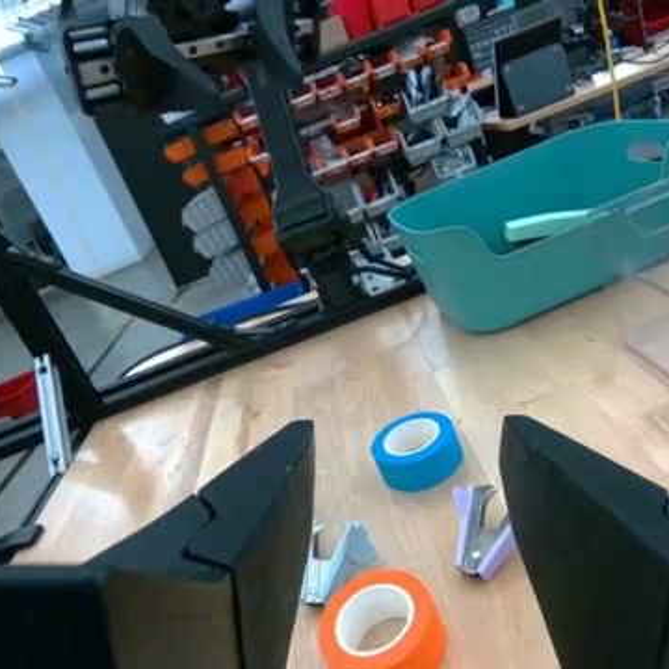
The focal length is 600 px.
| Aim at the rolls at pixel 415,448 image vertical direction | Down |
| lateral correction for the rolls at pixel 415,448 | Right |
